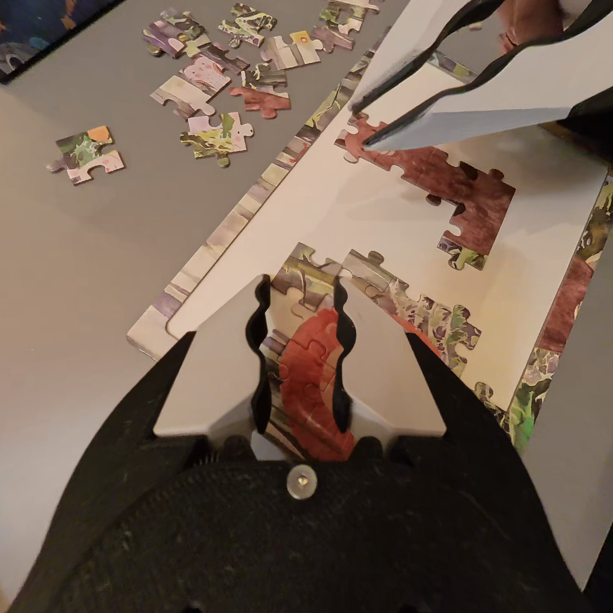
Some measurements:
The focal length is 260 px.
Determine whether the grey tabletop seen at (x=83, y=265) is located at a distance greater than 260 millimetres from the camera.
nope
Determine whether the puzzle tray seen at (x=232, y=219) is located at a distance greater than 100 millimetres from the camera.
yep
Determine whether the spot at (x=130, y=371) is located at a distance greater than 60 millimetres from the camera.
yep
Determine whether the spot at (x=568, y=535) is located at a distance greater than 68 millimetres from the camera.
yep
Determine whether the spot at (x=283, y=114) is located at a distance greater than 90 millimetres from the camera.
yep
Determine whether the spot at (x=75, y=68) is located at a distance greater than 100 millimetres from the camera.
yep
